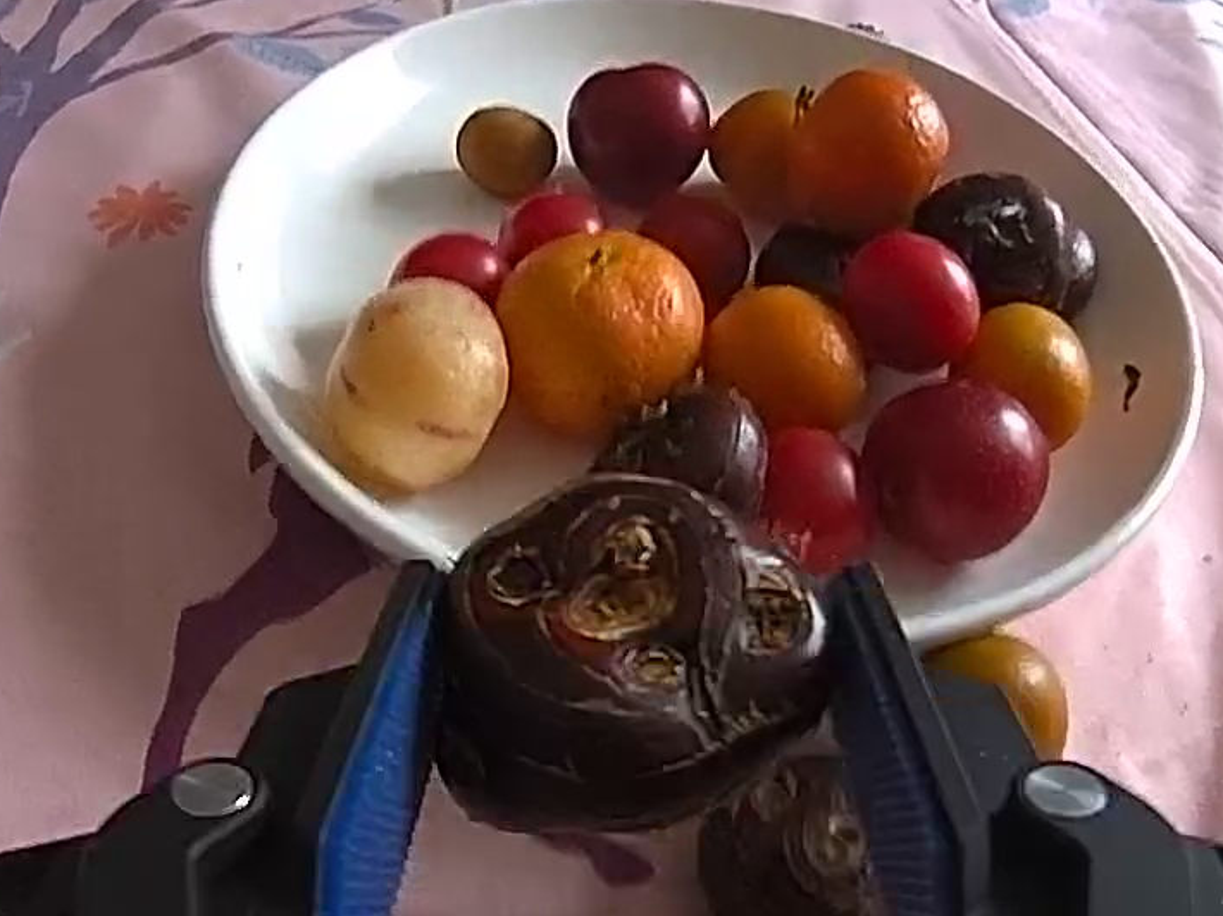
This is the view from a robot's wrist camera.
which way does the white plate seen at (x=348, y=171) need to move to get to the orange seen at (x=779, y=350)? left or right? right
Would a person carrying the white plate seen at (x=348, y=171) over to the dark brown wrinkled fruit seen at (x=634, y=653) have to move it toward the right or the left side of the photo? right
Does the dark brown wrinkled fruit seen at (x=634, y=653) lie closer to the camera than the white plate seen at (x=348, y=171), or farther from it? closer
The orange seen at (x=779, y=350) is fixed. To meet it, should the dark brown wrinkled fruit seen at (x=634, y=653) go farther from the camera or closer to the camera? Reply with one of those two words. farther
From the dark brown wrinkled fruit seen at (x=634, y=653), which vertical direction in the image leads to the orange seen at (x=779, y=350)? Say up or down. up
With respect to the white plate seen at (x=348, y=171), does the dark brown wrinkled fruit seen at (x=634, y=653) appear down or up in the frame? down
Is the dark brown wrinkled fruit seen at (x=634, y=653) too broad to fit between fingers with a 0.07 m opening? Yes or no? no
